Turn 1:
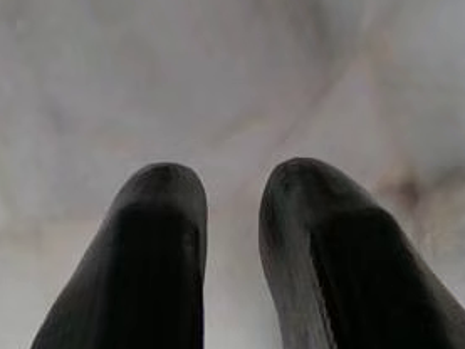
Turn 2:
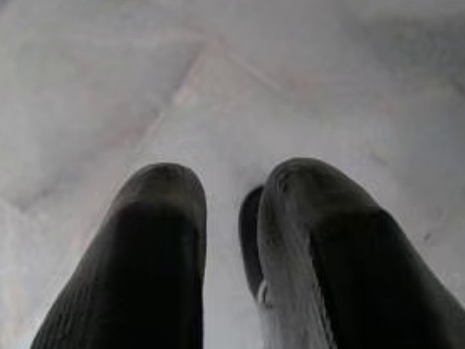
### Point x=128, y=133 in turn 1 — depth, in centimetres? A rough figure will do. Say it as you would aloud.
sixty-seven centimetres

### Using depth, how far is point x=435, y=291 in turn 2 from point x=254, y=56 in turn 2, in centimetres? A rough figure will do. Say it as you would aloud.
sixty-two centimetres

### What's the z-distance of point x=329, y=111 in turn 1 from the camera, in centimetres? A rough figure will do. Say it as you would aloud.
sixty-seven centimetres

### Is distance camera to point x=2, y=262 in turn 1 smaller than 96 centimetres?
yes

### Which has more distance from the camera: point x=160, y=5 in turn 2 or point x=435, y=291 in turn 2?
point x=160, y=5 in turn 2

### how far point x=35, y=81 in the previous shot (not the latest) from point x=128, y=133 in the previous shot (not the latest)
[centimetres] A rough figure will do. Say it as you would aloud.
eleven centimetres

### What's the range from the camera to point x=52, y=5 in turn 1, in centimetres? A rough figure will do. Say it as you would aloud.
sixty-eight centimetres

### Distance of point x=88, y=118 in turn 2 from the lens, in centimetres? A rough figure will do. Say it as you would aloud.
sixty-eight centimetres

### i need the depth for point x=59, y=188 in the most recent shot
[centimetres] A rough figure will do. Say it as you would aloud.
sixty-eight centimetres

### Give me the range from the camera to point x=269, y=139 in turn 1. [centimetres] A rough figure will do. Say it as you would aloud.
sixty-seven centimetres

